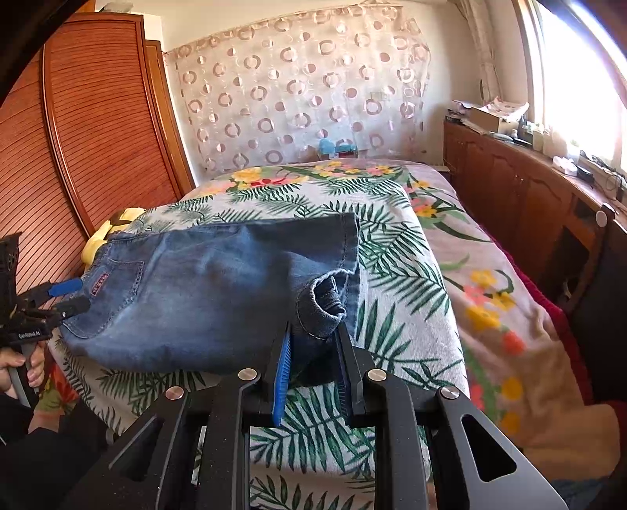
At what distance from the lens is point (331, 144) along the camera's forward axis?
172.4 cm

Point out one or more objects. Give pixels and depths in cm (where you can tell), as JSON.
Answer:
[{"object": "palm-leaf bedspread", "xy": [400, 283], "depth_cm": 21.6}, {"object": "folded jeans", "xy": [220, 298]}]

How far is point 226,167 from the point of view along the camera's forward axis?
203.5 centimetres

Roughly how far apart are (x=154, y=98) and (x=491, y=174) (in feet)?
6.425

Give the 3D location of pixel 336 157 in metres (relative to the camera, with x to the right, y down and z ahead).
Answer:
(0.183, -0.774, 1.699)

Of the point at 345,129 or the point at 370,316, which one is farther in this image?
the point at 345,129

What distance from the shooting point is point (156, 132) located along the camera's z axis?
98.2cm

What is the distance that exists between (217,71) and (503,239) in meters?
2.386

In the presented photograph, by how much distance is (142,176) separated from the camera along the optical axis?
930 millimetres

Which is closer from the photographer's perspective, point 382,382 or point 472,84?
point 382,382

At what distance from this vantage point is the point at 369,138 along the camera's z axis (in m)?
1.792

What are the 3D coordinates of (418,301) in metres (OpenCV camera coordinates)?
(0.092, 0.035, 0.194)

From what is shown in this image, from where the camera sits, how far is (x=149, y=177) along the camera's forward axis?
98.7 centimetres

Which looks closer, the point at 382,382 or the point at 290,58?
the point at 382,382

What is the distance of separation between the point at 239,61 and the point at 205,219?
191.9 centimetres

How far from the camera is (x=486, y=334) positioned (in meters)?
0.348

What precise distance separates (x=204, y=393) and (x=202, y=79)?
231.5cm

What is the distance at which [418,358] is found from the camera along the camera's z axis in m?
0.153
